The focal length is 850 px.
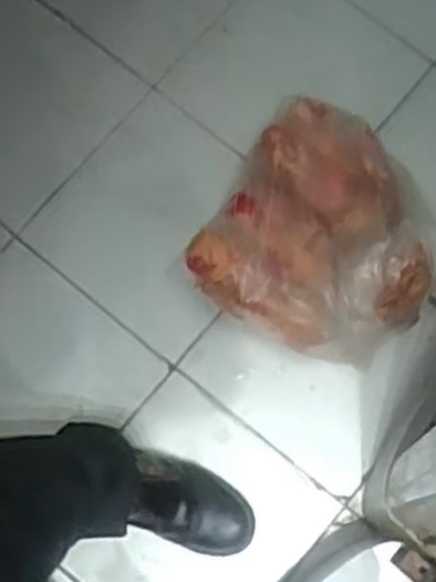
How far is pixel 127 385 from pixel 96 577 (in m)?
0.258

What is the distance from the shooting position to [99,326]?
1.210 m

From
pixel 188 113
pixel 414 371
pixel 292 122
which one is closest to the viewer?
pixel 292 122

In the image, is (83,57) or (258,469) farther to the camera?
(83,57)

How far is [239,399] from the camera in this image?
1236 millimetres

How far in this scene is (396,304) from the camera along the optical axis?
1.060 m

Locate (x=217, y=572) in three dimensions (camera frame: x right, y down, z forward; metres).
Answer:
(-0.001, 0.383, 1.144)

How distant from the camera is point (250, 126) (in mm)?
1357

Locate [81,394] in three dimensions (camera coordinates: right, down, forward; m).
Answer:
(-0.188, 0.143, 1.190)

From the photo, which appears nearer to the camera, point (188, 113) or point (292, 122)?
point (292, 122)

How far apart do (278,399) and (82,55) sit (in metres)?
0.619

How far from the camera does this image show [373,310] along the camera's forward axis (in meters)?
1.051

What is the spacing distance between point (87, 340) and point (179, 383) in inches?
5.53

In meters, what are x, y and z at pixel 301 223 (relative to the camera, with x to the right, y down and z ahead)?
(0.107, -0.086, 1.087)

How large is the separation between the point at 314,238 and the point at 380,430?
0.316m

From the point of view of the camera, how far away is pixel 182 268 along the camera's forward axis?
146.2 cm

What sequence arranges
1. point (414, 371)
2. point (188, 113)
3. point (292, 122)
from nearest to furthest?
point (292, 122)
point (414, 371)
point (188, 113)

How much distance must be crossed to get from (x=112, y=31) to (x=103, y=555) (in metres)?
0.807

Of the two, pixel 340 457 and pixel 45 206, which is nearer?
pixel 340 457

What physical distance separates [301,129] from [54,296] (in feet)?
1.373

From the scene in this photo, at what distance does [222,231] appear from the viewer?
1.114 m

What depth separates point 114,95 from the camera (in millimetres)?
1346

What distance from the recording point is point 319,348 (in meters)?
1.110
